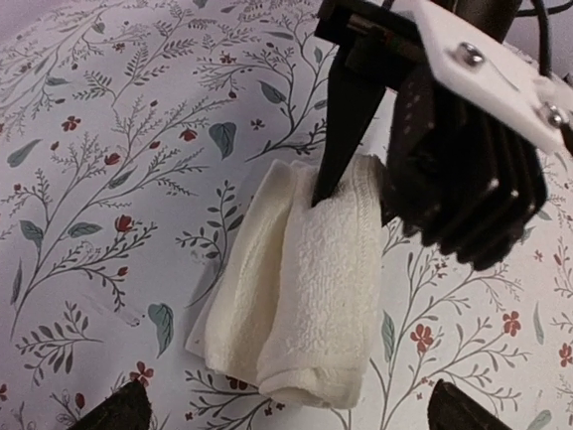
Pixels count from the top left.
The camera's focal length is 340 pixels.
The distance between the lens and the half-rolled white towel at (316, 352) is 11.8 centimeters.
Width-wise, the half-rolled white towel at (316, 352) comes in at 4.3 centimeters.
